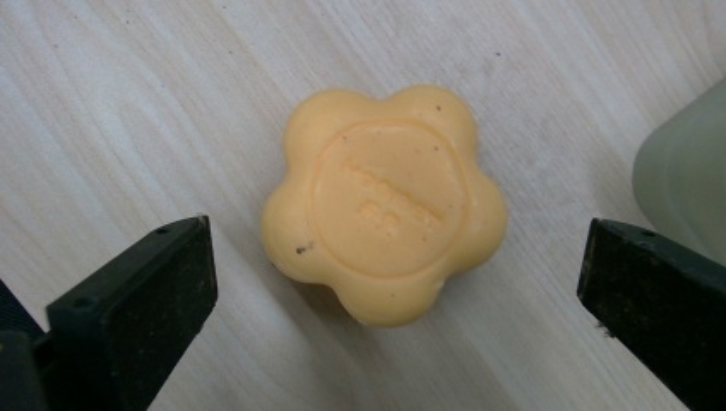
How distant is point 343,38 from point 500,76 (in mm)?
55

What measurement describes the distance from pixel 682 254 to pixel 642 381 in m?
0.092

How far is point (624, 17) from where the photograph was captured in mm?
129

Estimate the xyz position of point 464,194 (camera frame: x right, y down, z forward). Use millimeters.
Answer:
(25, -3, 91)

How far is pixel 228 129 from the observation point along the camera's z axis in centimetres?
12.2

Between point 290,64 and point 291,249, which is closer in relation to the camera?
point 291,249

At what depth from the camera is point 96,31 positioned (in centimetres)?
11.8

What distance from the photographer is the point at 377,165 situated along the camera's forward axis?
0.089 meters

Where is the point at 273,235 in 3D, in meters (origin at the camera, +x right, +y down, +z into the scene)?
(-0.021, 0.007, 0.090)

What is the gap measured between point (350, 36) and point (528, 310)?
0.365ft

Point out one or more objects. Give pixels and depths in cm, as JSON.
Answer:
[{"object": "worktop", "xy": [129, 103], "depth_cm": 11.9}, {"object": "soap", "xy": [382, 204], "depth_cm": 8.9}]

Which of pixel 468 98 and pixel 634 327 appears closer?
pixel 634 327

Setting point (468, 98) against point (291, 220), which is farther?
point (468, 98)

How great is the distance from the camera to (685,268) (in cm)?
6.5

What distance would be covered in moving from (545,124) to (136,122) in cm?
13.7

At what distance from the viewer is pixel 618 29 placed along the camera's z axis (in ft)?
0.422

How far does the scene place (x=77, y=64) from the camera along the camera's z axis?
11.8 cm

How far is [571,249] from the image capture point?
129mm
